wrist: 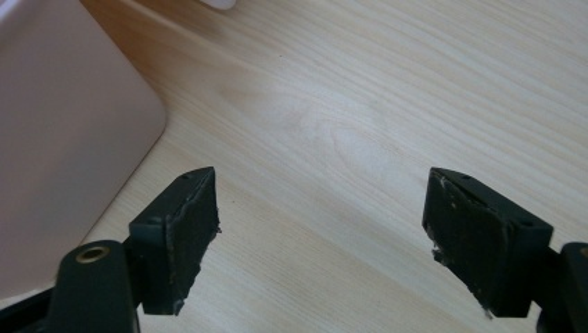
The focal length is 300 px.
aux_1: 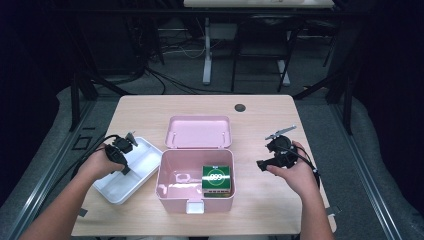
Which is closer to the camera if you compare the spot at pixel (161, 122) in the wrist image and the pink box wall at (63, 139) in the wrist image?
the pink box wall at (63, 139) in the wrist image
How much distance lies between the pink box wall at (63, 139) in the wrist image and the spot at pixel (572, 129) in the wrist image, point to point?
12.7 inches
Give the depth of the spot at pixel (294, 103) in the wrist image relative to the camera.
8.7 inches
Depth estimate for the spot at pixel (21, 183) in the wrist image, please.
5.1 inches
